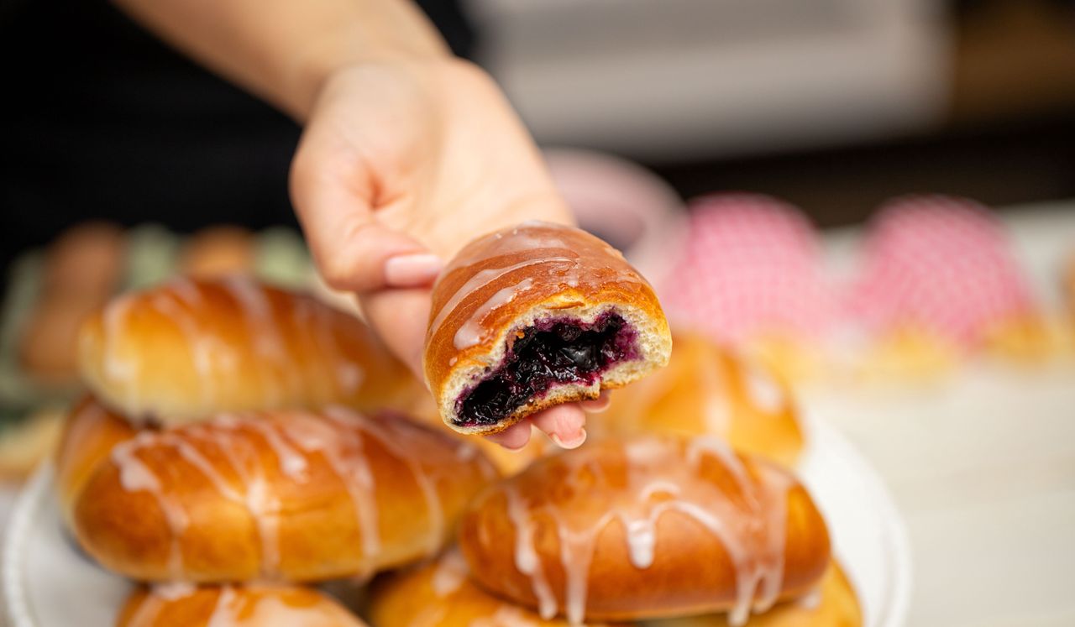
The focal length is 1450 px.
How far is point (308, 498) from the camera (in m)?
0.416
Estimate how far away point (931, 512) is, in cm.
54.5
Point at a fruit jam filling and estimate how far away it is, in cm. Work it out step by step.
Position in the image: (548, 364)
Edges: (458, 409), (628, 326)
Size in pixels = √((628 - 458)² + (409 - 326)²) = 189 px
Real size ≈ 4.8 cm
Depth = focal length × real size / size in pixels = 1450 × 4.8 / 189 = 36.8 cm
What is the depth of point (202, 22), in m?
0.509
